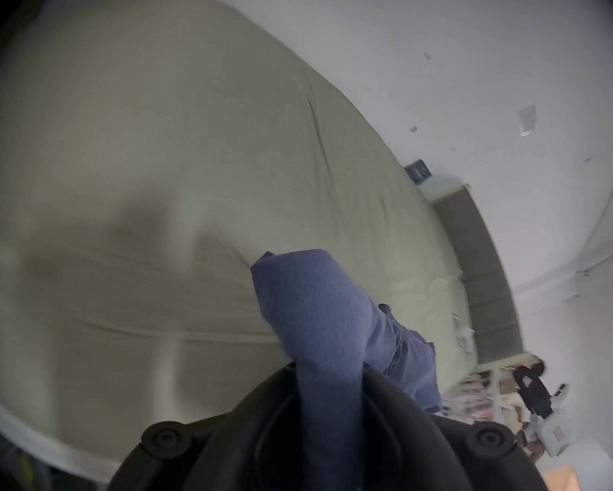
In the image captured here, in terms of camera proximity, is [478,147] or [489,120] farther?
[478,147]

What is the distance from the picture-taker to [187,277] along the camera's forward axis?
0.555 ft

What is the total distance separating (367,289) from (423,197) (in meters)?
0.976

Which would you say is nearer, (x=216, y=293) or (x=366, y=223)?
(x=216, y=293)

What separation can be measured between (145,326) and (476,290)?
136.8 centimetres

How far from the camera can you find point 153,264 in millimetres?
152

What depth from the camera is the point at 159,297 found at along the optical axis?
146 mm

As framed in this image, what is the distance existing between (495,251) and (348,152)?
1.110 meters

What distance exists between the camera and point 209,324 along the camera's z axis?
6.48 inches

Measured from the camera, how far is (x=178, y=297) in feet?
0.514

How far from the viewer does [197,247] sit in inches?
7.34

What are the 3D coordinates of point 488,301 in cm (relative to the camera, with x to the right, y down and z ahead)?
(99.9, 29.6, 85.7)

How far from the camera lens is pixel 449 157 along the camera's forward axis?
104.0 centimetres

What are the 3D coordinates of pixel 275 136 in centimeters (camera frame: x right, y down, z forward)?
(-5.7, -18.8, 33.8)

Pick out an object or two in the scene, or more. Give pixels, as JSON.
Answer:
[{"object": "blue fabric", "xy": [325, 347]}]

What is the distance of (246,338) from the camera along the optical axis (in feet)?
0.590

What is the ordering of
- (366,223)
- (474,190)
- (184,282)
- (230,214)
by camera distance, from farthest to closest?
(474,190), (366,223), (230,214), (184,282)

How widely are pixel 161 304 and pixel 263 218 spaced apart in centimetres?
14.8
